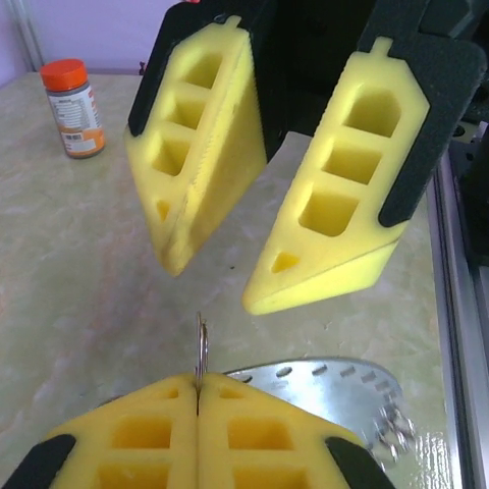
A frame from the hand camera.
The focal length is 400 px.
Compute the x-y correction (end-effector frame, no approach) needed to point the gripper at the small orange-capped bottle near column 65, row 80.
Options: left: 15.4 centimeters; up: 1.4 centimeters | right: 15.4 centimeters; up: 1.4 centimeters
left: 15.4 centimeters; up: 1.4 centimeters
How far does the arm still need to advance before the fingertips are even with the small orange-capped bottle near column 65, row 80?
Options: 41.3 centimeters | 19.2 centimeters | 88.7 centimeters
41.3 centimeters
